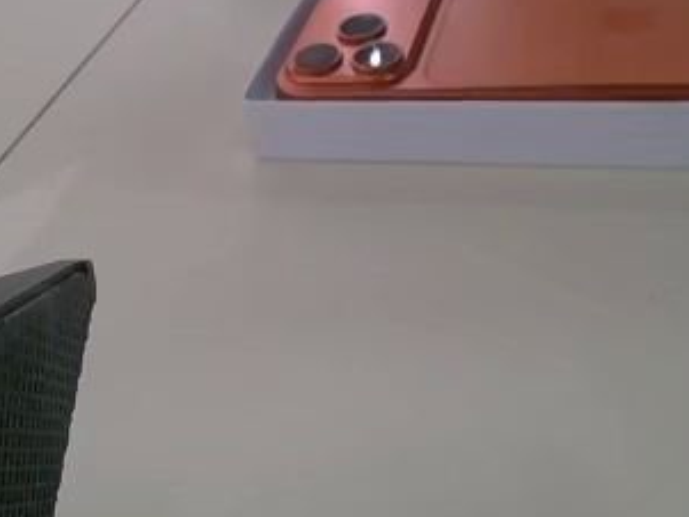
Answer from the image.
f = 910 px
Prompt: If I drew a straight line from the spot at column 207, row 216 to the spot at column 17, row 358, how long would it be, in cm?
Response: About 18.9 centimeters apart.

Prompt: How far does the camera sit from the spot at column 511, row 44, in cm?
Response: 26.6 centimeters, roughly.

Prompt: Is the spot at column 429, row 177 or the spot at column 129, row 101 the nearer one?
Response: The spot at column 429, row 177, by the look of it.

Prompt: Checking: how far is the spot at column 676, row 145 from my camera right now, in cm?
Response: Depth: 23.9 centimeters.

